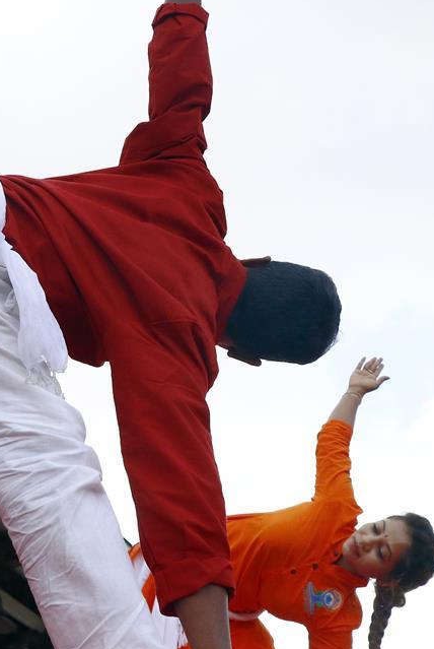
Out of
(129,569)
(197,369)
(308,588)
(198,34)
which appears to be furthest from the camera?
(308,588)

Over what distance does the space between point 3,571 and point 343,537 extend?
13.0 feet

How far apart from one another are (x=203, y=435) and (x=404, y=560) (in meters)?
1.90

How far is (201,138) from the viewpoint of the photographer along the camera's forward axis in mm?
2217

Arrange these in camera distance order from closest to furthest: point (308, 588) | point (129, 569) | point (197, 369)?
point (129, 569), point (197, 369), point (308, 588)

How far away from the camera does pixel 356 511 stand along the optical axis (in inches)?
134

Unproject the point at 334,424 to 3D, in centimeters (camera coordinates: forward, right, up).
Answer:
(344, 36, -31)

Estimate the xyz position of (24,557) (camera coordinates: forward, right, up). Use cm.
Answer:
(153, -27, -32)

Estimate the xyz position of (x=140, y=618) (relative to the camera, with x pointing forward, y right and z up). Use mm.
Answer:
(1472, -102, -389)

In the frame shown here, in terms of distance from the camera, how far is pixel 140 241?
1951 mm

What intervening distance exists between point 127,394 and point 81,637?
40 centimetres

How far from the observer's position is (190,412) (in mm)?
1723

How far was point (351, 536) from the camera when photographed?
333cm

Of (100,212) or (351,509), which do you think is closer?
(100,212)

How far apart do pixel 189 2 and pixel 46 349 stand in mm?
889

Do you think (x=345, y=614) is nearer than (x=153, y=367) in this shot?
No

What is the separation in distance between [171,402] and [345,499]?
1.77m

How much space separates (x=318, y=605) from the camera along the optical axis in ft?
10.5

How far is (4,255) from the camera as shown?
71.3 inches

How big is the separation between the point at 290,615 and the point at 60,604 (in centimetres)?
185

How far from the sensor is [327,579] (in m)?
3.23

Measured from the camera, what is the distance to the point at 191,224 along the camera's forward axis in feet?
6.76

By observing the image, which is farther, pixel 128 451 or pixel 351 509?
pixel 351 509
